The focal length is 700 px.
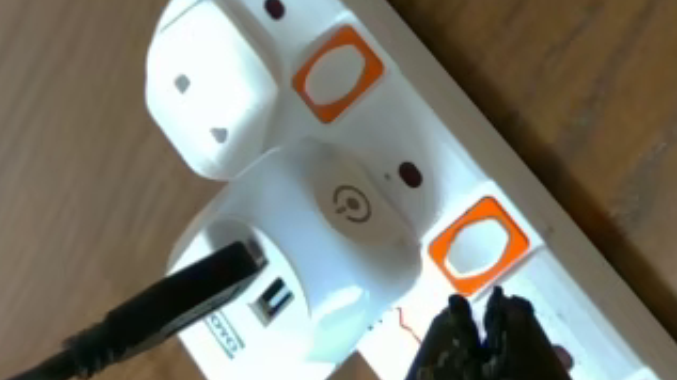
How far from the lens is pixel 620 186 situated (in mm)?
157

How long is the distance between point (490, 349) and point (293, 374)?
0.285 ft

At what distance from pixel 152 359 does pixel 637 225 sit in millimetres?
223

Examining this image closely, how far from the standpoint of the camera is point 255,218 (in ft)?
0.495

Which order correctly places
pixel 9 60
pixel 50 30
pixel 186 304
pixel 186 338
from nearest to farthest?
pixel 186 304 → pixel 186 338 → pixel 50 30 → pixel 9 60

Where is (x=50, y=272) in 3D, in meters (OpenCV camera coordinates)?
(-0.127, 0.036, 0.346)

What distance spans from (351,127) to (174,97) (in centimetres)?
5.9

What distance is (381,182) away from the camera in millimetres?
168

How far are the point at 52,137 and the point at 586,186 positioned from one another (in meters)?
0.229

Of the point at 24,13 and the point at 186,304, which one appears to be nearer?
the point at 186,304

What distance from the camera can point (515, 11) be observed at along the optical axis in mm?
159

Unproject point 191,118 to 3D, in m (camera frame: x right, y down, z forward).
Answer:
(-0.040, -0.020, 0.200)

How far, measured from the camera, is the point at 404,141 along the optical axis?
16.5 centimetres

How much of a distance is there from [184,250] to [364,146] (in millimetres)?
48

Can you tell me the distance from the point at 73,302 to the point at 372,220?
0.231 meters

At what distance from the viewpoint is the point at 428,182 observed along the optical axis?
0.164m

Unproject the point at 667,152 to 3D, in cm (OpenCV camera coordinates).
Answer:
(7.4, -0.8, 14.7)

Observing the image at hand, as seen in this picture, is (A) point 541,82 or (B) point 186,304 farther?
(A) point 541,82

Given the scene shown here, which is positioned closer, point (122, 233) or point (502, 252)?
point (502, 252)

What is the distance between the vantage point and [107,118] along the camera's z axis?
0.914 feet

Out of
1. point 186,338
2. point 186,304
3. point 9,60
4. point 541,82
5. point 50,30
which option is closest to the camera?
point 186,304

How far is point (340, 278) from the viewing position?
0.146 meters

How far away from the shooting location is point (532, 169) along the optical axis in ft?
0.558
